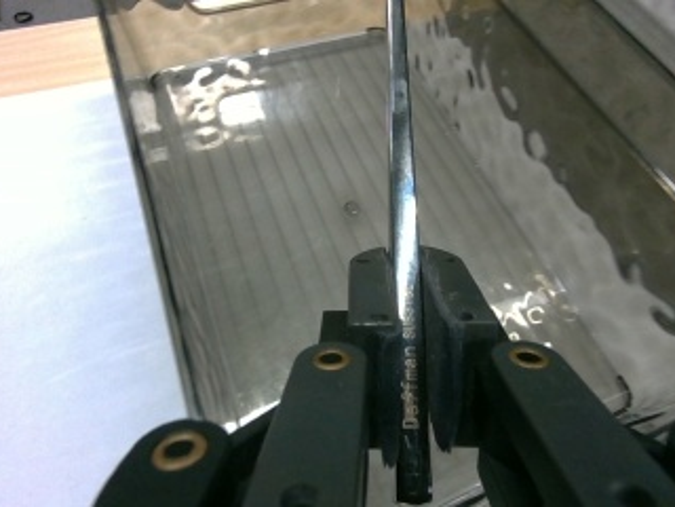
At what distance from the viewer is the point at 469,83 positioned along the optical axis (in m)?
0.22

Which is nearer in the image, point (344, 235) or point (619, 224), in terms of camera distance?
point (619, 224)

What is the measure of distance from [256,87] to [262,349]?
15.4cm

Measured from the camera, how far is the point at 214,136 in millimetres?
243

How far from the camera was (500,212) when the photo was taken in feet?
0.72

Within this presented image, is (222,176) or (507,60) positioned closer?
(507,60)

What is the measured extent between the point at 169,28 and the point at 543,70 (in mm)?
203

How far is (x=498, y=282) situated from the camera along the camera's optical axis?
0.20 metres

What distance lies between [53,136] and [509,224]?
0.24m

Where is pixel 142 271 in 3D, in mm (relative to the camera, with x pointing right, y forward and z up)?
(-86, 207, -8)

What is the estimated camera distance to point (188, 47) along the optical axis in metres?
0.27

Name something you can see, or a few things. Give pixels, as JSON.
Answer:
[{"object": "metal chopstick", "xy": [401, 159]}]

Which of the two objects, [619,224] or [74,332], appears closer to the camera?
[619,224]

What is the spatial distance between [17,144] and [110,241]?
0.08 metres

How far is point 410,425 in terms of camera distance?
0.09 metres

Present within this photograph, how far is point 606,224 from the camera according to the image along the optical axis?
165 mm

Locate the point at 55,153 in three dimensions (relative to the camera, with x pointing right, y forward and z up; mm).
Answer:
(-143, 240, 51)

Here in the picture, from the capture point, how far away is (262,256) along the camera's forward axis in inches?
8.18
